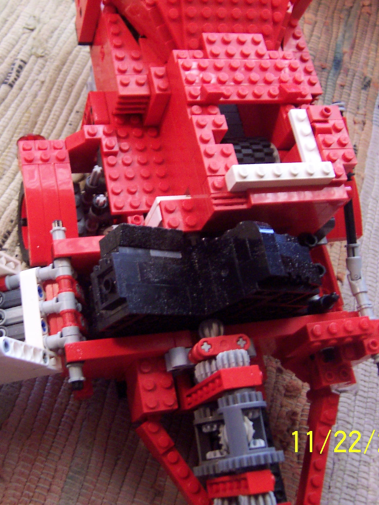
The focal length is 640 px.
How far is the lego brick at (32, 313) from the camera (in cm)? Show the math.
Edge pixels: (27, 269), (35, 346)
Real size ≈ 3.4 cm
Apparent size = √((35 − 27)² + (346 − 269)²) = 77 px
Distance = focal length × real size ÷ apparent size = 640 × 3.4 ÷ 77 = 28.3 cm
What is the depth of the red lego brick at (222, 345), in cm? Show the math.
Edge pixels: (188, 355), (250, 339)
Real size ≈ 2.7 cm
Apparent size = √((250 − 188)² + (355 − 339)²) = 64 px
Distance = focal length × real size ÷ apparent size = 640 × 2.7 ÷ 64 = 27.0 cm
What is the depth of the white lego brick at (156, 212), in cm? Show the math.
Edge pixels: (145, 225), (180, 195)
Real size ≈ 2.3 cm
Apparent size = √((180 − 145)² + (225 − 195)²) = 46 px
Distance = focal length × real size ÷ apparent size = 640 × 2.3 ÷ 46 = 32.0 cm
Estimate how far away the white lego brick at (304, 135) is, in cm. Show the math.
Edge pixels: (295, 108), (312, 161)
Real size ≈ 2.6 cm
Apparent size = √((312 − 295)² + (161 − 108)²) = 56 px
Distance = focal length × real size ÷ apparent size = 640 × 2.6 ÷ 56 = 29.7 cm
